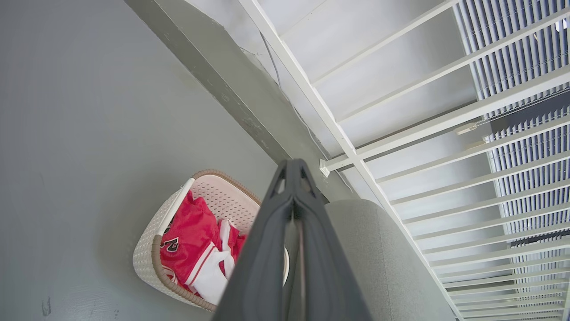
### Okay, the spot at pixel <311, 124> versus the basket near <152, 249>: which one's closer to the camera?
basket near <152, 249>

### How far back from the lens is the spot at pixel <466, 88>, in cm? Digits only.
90.9

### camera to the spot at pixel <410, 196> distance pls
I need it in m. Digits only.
1.116

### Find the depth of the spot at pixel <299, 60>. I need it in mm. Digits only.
987

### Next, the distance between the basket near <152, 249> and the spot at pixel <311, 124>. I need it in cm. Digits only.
93.4

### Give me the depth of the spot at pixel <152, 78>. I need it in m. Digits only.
0.571

